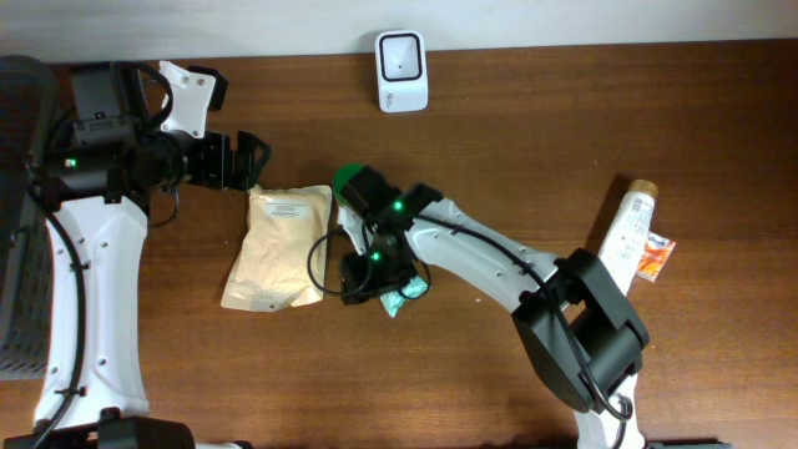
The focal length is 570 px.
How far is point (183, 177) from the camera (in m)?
0.617
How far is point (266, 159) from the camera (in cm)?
71.3
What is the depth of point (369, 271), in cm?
77.2
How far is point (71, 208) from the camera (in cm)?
45.8
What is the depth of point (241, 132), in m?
0.647
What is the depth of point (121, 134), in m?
0.526
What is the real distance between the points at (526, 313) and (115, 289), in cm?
32.9
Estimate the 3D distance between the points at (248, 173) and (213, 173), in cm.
3.8
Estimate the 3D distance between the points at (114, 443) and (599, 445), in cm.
48.6
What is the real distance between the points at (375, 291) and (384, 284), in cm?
1.8
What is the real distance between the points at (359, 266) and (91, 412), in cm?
42.3
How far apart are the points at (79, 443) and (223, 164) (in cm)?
30.7
